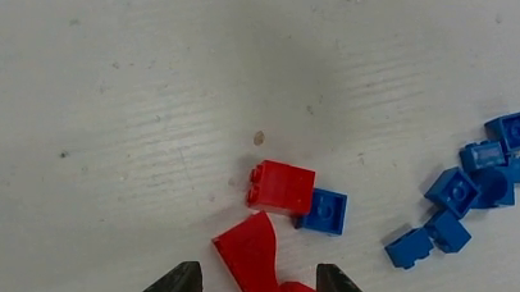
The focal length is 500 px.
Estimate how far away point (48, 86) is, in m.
0.175
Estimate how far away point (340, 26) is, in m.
0.207
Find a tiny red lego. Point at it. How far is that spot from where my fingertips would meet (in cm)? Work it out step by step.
Where the fingertips would meet: at (265, 274), depth: about 14.9 cm
Tiny red lego: at (279, 186), depth: about 17.7 cm
Ahead = object depth - fingertip depth = 17.7 - 14.9 = 2.8 cm
Right of the fingertips: about 0.4 cm
Down from the fingertips: about -2.8 cm
Total distance = sqrt(ahead^2 + right^2 + down^2) = sqrt(2.8^2 + 0.4^2 + (-2.8)^2) = 4.0 cm
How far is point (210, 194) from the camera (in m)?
0.186
